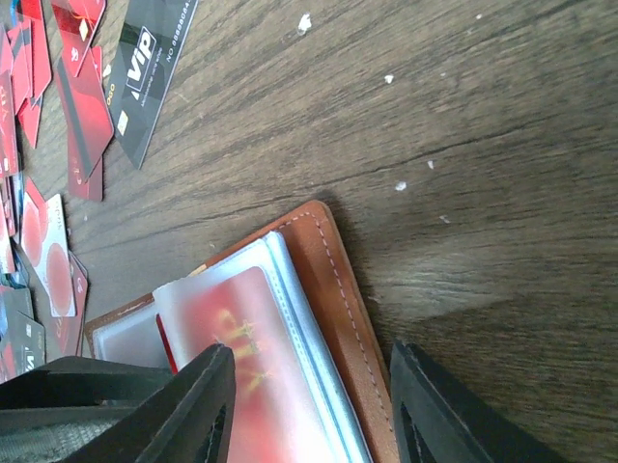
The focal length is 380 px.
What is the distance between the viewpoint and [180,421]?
0.200 ft

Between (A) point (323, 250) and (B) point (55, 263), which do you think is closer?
(A) point (323, 250)

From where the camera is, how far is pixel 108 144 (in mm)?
205

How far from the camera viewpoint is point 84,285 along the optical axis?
0.795 feet

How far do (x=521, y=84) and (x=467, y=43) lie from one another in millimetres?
15

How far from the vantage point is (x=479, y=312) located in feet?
0.28

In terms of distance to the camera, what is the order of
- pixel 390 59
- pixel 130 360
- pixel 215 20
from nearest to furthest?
pixel 390 59, pixel 215 20, pixel 130 360

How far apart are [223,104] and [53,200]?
0.20m

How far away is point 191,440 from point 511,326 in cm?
6.9

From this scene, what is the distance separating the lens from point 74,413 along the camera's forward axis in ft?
0.35

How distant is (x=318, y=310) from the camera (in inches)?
4.19

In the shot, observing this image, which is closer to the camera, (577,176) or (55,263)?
(577,176)

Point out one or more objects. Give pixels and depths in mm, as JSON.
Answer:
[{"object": "black VIP card", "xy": [150, 58], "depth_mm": 170}, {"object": "red card", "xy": [233, 338], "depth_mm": 118}]

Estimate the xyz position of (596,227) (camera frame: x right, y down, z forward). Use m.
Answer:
(0.054, -0.001, 0.070)

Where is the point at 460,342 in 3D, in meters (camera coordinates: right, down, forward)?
(0.036, 0.026, 0.088)

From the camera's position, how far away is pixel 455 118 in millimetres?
85

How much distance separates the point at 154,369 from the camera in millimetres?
144

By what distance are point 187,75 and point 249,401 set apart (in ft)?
0.41
